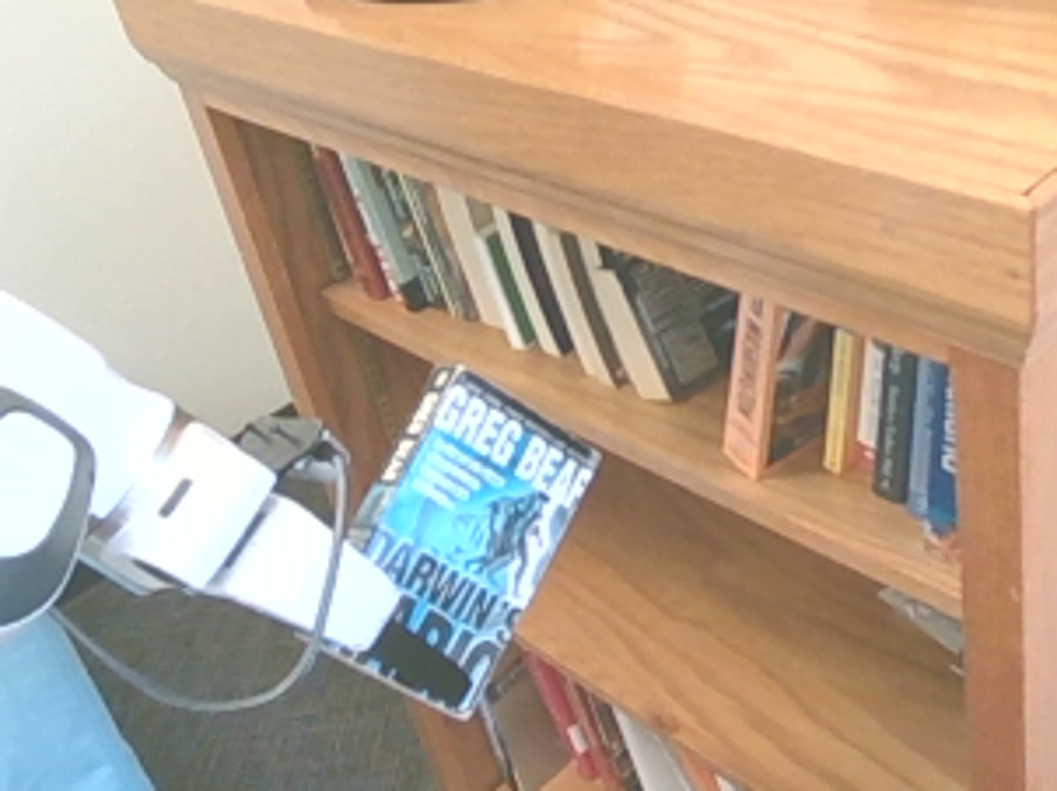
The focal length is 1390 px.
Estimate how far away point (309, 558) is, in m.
0.642
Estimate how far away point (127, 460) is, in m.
0.649
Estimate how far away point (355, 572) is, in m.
0.652
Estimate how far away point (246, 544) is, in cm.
64.3
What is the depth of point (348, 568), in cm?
65.0
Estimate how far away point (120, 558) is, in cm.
64.9
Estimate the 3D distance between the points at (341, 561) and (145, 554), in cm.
8.9
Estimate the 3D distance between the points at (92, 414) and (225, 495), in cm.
7.4
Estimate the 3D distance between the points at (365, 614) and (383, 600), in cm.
1.1
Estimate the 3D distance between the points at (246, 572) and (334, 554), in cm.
4.0
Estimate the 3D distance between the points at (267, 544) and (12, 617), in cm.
11.0
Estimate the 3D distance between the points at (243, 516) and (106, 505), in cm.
6.8
